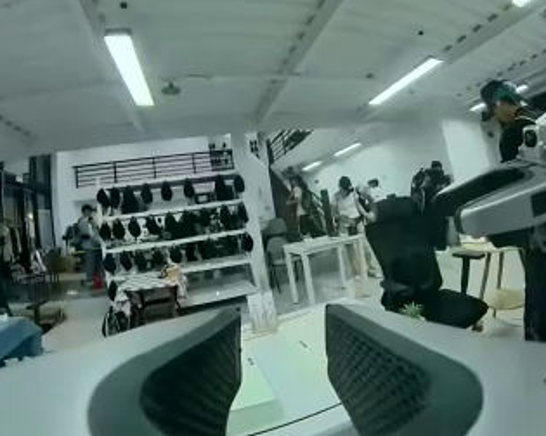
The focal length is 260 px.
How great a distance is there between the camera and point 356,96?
13.024 feet

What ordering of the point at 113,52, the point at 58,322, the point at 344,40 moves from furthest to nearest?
1. the point at 58,322
2. the point at 344,40
3. the point at 113,52

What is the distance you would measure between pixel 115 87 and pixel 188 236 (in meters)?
2.009

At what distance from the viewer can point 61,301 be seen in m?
3.553

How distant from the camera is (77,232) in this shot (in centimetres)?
415.2

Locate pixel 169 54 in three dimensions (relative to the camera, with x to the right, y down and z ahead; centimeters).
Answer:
(-105.5, -161.1, 220.2)

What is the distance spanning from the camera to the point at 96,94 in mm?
2550

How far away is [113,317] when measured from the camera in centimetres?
255.5

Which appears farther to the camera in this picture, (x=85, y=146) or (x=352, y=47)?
(x=85, y=146)

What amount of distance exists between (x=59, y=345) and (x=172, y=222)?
200.8 cm

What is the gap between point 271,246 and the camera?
13.595 ft

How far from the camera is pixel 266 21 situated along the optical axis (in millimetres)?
1957

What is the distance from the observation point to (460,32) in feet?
7.267

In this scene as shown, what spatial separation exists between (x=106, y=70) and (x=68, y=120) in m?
1.716

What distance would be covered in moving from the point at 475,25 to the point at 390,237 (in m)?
2.807

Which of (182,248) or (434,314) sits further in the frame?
(182,248)

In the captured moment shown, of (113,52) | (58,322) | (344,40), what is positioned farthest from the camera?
(58,322)

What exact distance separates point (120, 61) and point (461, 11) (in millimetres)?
3336

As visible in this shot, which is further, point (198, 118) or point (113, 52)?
point (198, 118)

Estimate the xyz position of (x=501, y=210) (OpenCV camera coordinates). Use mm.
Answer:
(163, -1, 153)

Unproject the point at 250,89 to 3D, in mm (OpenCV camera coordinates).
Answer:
(-315, -1766, 3304)

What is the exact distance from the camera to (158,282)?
8.511ft

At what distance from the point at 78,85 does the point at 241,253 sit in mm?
2915
